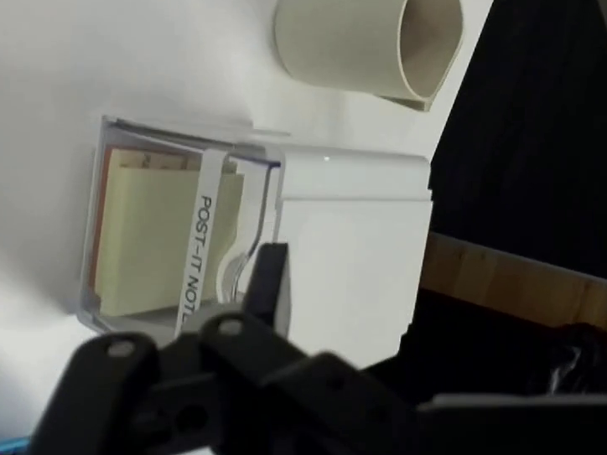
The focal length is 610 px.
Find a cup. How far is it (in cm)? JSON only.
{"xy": [366, 22], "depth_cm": 35.6}
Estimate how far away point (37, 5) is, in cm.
28.7
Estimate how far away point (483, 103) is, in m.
2.274
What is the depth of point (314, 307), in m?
0.272
